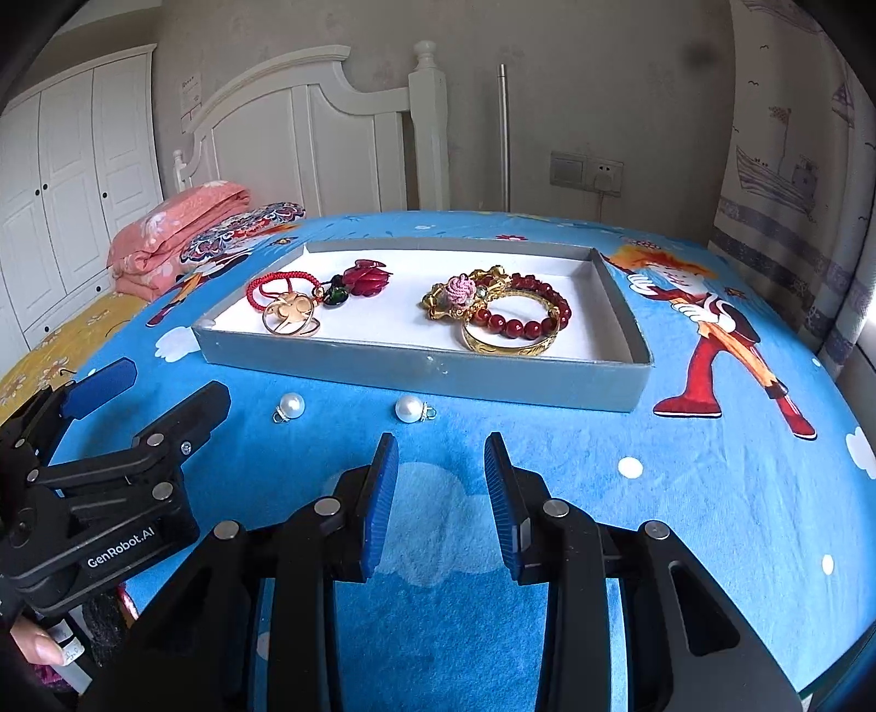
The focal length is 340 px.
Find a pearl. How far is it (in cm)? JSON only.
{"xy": [411, 409], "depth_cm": 16.0}
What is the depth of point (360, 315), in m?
0.247
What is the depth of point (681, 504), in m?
0.112
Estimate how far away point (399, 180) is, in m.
0.814
